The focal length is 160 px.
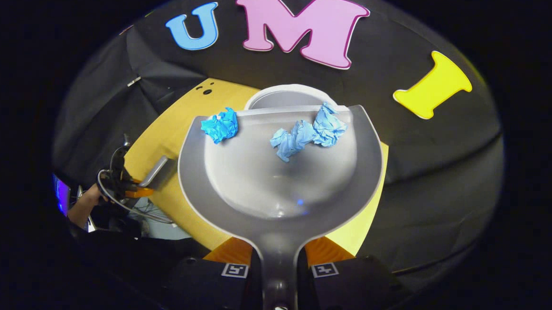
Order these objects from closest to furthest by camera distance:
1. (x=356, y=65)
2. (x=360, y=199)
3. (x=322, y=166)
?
(x=360, y=199) → (x=322, y=166) → (x=356, y=65)

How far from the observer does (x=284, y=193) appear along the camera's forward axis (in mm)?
151

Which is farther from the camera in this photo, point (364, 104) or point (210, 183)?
point (364, 104)

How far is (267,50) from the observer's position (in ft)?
1.02

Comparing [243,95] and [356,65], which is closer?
[356,65]

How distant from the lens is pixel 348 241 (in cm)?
34.1

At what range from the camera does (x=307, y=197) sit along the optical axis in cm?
14.6

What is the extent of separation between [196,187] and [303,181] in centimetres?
11.1

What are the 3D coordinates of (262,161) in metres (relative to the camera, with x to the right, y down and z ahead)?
(-0.014, 0.008, 0.165)

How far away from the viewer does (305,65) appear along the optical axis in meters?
0.32

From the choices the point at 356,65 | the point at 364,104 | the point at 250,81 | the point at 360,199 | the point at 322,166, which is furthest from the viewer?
the point at 250,81

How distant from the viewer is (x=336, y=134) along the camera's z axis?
0.520 ft

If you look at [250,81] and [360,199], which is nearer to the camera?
[360,199]

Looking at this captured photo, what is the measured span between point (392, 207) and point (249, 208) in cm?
60.2

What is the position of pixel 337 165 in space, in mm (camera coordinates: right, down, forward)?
(66, 12, 153)

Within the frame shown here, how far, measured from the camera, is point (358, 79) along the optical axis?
0.28 metres

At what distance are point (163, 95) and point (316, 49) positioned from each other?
831mm

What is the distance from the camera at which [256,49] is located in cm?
32.0

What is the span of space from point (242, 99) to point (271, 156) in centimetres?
44.3

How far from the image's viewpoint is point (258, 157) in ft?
0.55

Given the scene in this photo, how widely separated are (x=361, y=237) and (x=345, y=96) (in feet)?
1.54

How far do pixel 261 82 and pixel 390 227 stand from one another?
0.80 metres

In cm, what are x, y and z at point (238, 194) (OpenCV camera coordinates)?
(-3.9, 4.7, 15.2)
